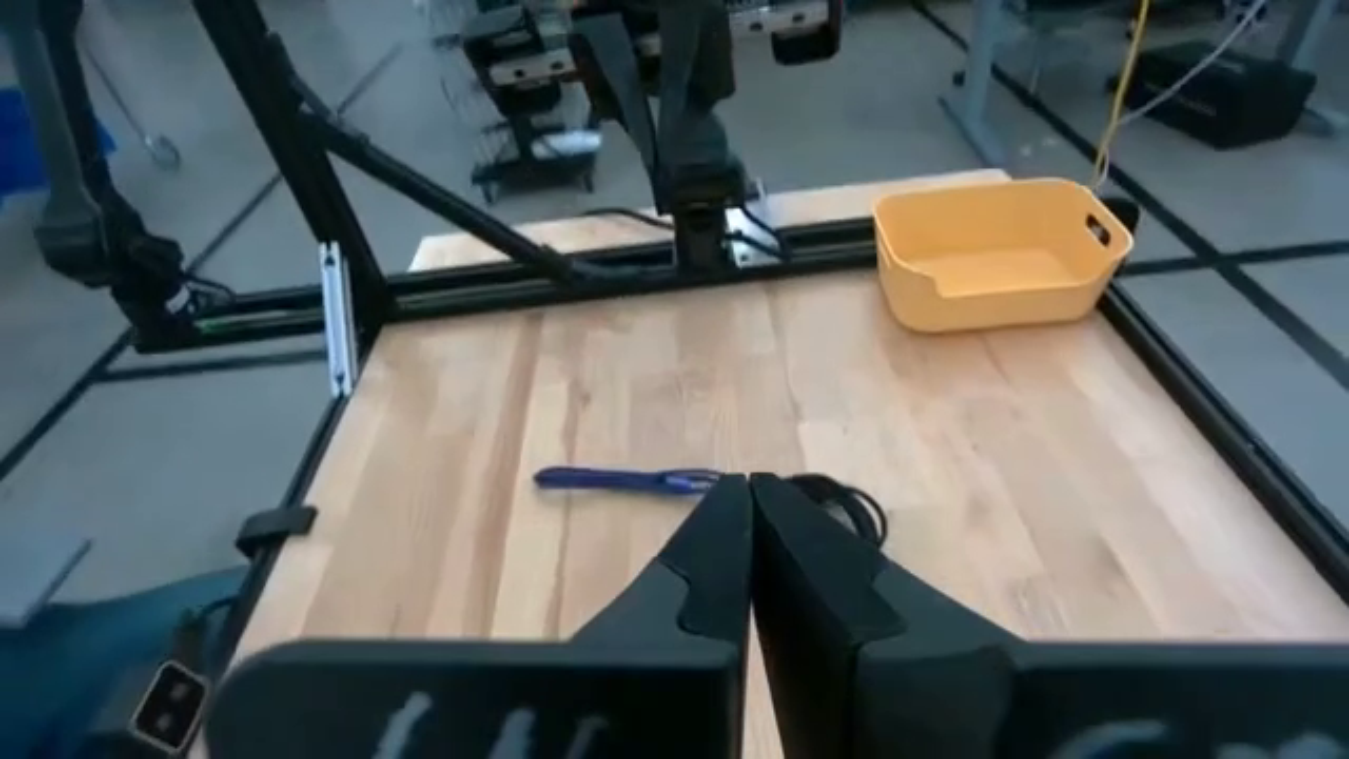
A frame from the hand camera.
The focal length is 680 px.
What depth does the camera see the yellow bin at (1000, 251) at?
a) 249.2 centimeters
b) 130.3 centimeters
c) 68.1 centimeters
c) 68.1 centimeters
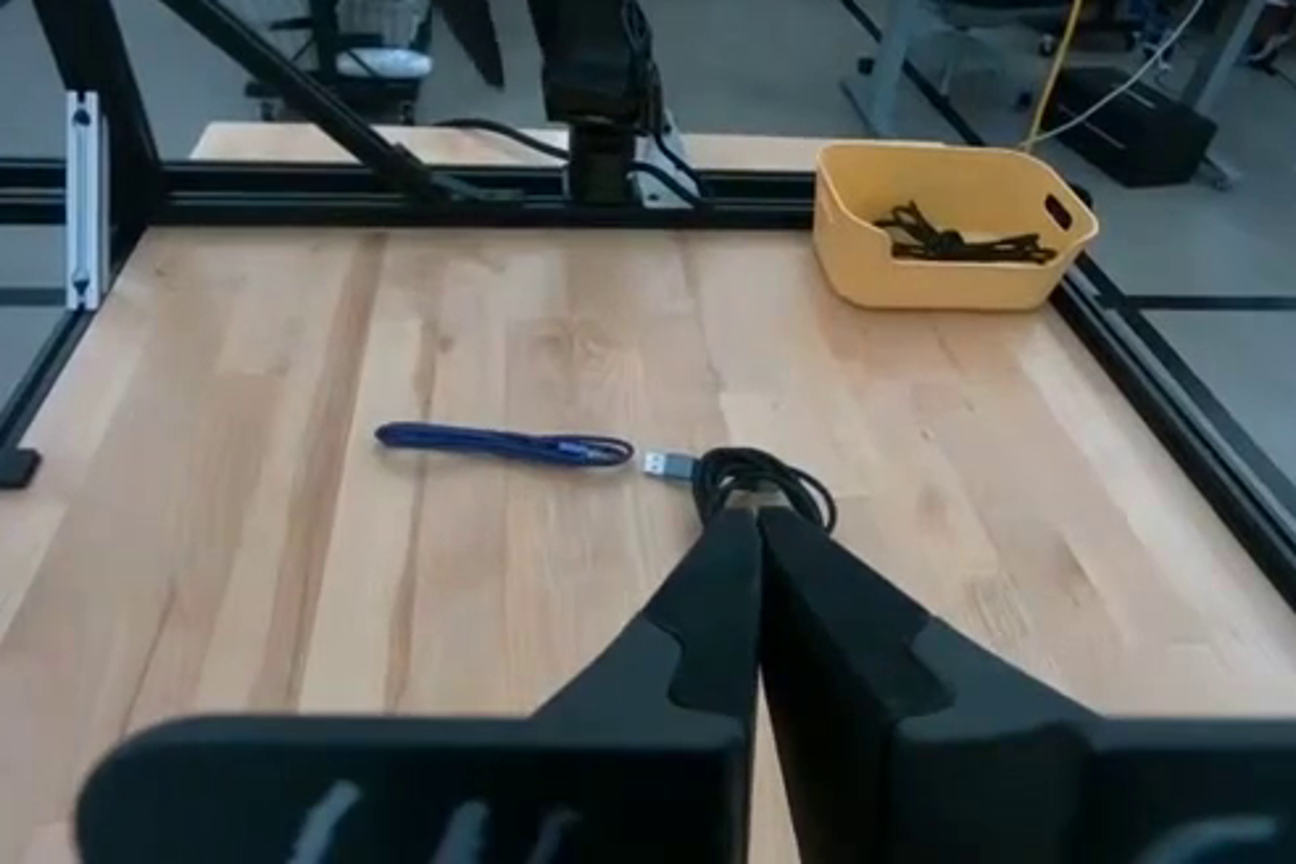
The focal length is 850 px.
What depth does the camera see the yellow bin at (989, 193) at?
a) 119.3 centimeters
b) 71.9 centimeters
b) 71.9 centimeters
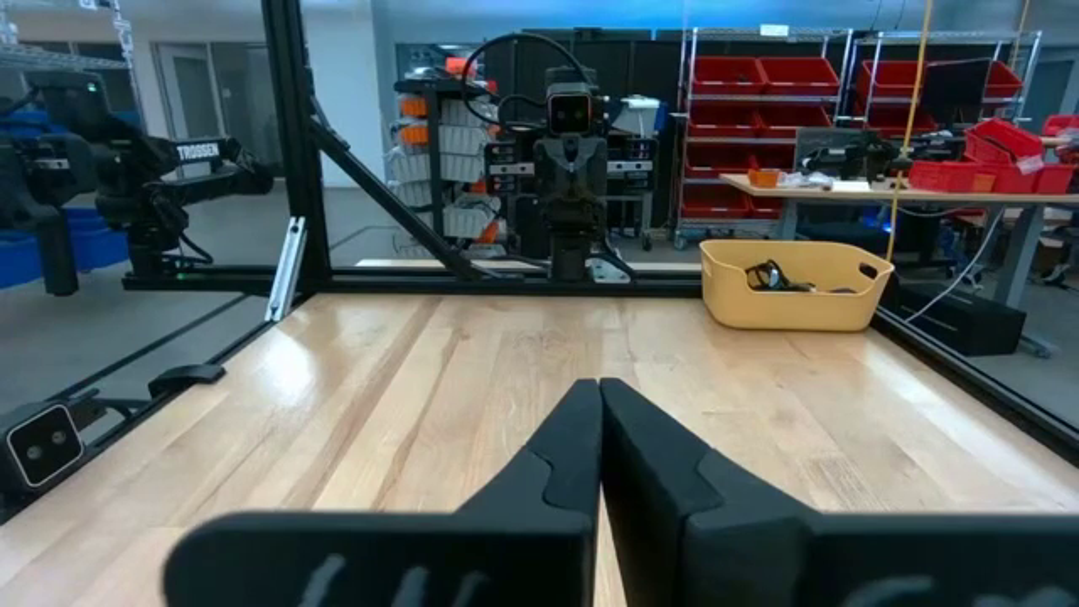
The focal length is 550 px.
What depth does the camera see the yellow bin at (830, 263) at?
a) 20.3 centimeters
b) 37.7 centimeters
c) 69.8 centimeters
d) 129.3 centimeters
c) 69.8 centimeters
